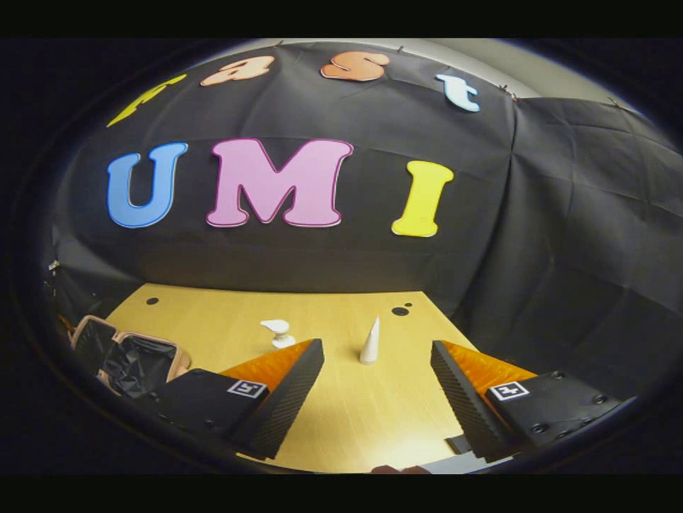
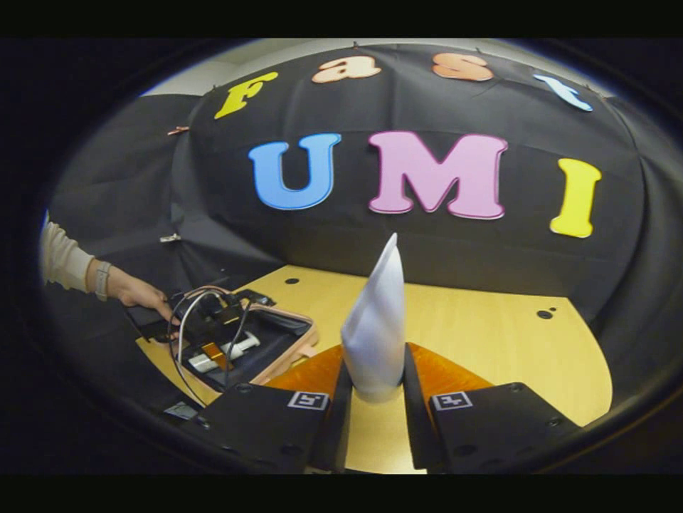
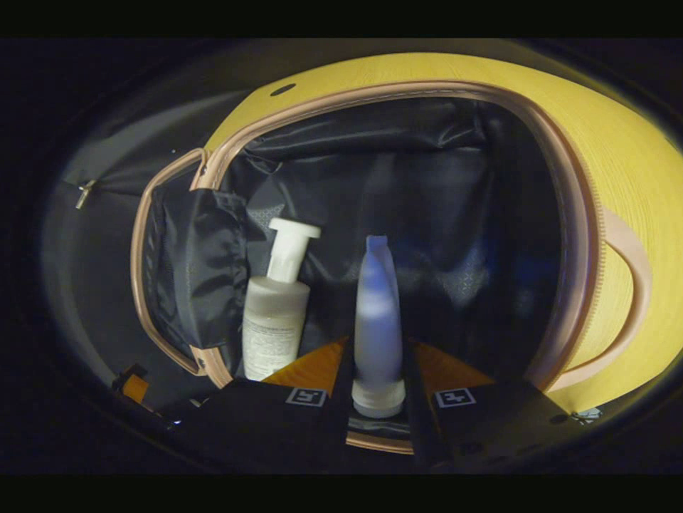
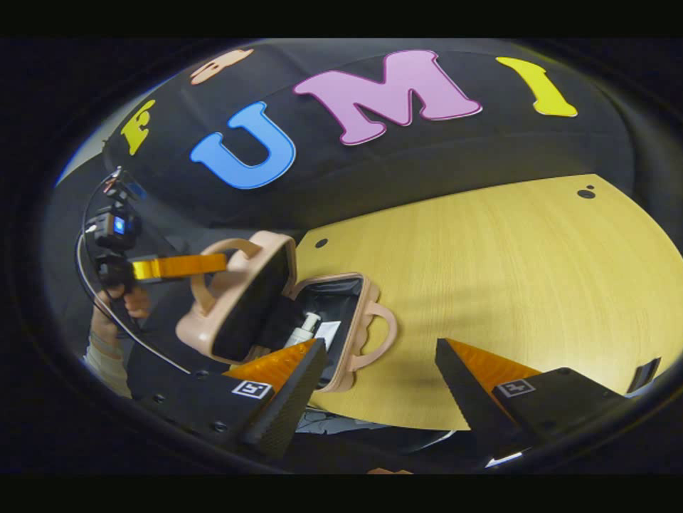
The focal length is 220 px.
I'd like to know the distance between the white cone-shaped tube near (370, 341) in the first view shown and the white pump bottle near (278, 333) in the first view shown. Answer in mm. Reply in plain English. The white cone-shaped tube near (370, 341) in the first view shown and the white pump bottle near (278, 333) in the first view shown are 192 millimeters apart.
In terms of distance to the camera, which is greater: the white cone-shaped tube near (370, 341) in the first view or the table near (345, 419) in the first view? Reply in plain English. Of the white cone-shaped tube near (370, 341) in the first view and the table near (345, 419) in the first view, the one sitting further away is the white cone-shaped tube.
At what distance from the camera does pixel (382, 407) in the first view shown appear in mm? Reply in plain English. The camera sees pixel (382, 407) in the first view shown at a depth of 309 millimeters.
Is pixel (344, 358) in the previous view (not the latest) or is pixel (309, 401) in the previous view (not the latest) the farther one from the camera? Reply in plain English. Of pixel (344, 358) in the previous view (not the latest) and pixel (309, 401) in the previous view (not the latest), the one farther from the camera is pixel (344, 358) in the previous view (not the latest).
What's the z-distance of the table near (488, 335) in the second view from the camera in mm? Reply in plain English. From the lens, the table near (488, 335) in the second view is about 401 millimeters away.
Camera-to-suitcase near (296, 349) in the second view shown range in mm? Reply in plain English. From the lens, the suitcase near (296, 349) in the second view shown is about 368 millimeters away.
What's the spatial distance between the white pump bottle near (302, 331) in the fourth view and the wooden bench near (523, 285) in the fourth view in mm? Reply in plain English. Measured point to point, the white pump bottle near (302, 331) in the fourth view and the wooden bench near (523, 285) in the fourth view are 468 millimeters apart.
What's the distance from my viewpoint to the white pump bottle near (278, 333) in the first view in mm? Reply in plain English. The camera is separated from the white pump bottle near (278, 333) in the first view by 348 millimeters.
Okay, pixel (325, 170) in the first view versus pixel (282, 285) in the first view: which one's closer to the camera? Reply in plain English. Out of pixel (325, 170) in the first view and pixel (282, 285) in the first view, closest to the camera is pixel (325, 170) in the first view.
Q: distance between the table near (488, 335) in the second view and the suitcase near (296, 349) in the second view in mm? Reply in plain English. The distance from the table near (488, 335) in the second view to the suitcase near (296, 349) in the second view is 449 millimeters.
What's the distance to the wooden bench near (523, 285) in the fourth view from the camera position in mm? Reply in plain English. The wooden bench near (523, 285) in the fourth view lies at roughly 265 millimeters from the camera.
